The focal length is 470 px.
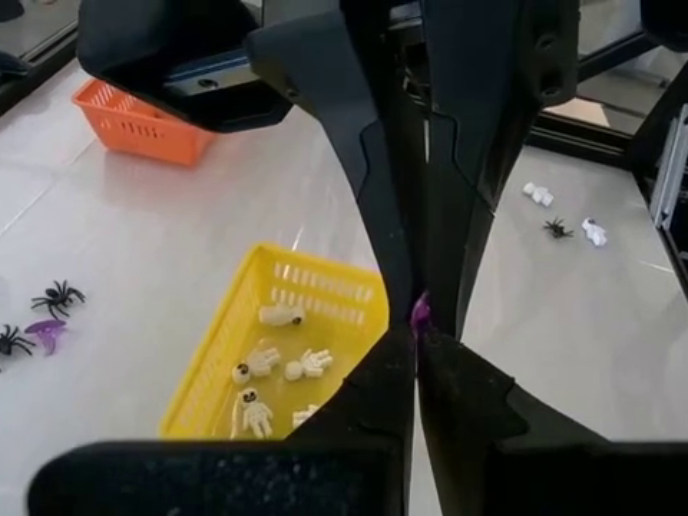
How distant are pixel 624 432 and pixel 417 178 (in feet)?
1.11

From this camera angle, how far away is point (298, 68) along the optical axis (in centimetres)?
10.9

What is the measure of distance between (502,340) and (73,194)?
1.296 feet

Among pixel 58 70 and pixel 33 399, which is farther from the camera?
pixel 58 70

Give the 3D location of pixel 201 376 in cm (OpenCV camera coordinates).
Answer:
(-8.3, 6.9, 27.7)

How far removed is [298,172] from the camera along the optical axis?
1.601 ft

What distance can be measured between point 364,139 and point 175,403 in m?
0.20

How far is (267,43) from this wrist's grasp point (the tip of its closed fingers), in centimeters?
7.8

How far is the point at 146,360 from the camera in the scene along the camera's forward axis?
13.01 inches

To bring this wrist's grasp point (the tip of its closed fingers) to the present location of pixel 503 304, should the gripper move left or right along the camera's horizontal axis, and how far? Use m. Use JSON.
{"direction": "right", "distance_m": 0.128}

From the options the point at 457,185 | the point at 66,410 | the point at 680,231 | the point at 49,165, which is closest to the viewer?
the point at 457,185

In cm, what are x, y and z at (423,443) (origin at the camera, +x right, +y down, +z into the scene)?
(5.6, 13.0, 32.0)

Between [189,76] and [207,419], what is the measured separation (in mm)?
225

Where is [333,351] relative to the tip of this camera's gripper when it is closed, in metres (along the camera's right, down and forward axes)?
(-0.025, 0.051, 0.243)

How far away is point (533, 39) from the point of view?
9.9cm

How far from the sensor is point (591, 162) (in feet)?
1.96

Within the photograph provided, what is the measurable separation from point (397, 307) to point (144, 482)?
3.09 inches

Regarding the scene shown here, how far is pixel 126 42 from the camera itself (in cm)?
12.6

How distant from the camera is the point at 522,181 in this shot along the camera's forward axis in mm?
543

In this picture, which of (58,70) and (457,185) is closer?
(457,185)

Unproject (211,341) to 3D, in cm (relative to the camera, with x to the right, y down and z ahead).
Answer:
(-8.1, 5.1, 28.9)

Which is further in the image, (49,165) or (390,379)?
(49,165)

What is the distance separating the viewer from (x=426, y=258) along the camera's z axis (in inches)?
4.19

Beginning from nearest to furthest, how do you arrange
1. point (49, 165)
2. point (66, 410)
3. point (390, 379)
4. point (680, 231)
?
point (390, 379), point (66, 410), point (49, 165), point (680, 231)

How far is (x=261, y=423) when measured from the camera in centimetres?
30.1

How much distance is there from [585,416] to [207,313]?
12.05 inches

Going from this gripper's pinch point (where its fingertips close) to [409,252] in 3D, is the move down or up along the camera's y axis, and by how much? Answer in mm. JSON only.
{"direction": "up", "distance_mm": 21}
